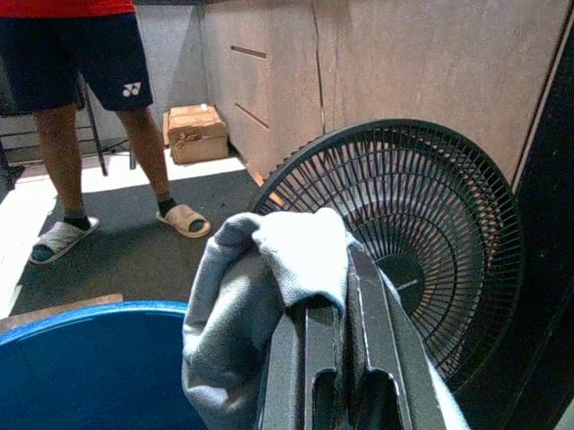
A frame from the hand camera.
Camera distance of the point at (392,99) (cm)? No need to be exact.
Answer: 69 centimeters.
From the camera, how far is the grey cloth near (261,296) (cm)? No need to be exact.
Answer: 9 centimeters.
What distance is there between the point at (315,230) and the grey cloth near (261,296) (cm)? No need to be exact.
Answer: 2 centimeters.
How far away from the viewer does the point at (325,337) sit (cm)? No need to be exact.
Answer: 7 centimeters.
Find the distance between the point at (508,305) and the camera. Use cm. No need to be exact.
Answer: 44 centimeters.
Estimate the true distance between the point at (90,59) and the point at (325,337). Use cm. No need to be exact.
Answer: 119 centimeters.
